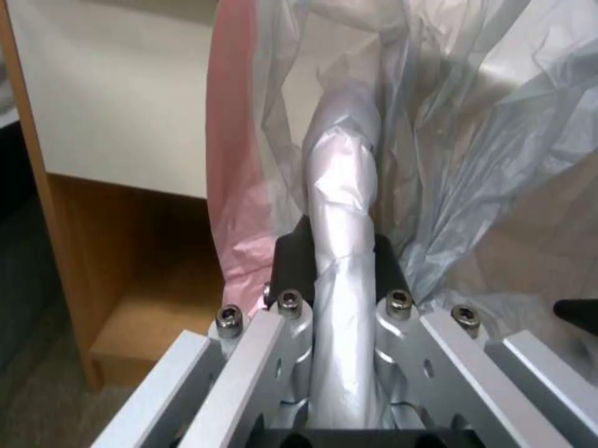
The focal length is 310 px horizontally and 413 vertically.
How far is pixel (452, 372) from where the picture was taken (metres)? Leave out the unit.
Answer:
0.072
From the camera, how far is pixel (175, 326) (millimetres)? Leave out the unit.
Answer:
482
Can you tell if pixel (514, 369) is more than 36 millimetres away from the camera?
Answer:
yes
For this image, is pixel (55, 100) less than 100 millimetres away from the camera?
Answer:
no
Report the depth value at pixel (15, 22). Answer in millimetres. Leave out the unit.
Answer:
265
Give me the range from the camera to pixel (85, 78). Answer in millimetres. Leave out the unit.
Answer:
280
